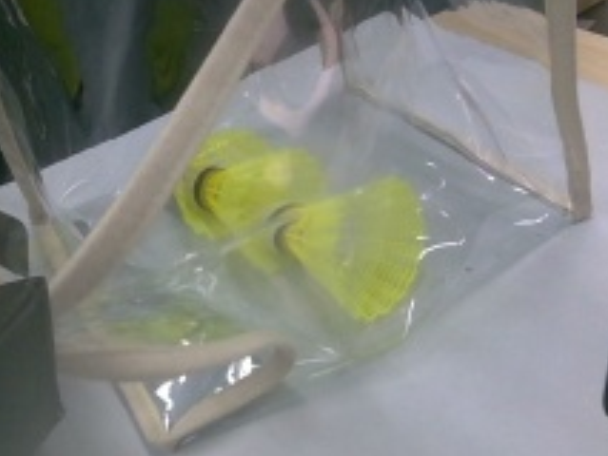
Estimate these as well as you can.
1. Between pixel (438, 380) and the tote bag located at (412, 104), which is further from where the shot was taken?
the tote bag located at (412, 104)
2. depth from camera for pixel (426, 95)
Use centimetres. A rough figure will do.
43 cm
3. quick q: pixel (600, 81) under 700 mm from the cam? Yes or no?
yes
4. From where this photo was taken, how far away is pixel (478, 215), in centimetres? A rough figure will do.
34 cm
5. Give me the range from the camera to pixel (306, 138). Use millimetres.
425 mm
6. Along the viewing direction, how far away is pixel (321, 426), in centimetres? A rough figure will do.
25 cm
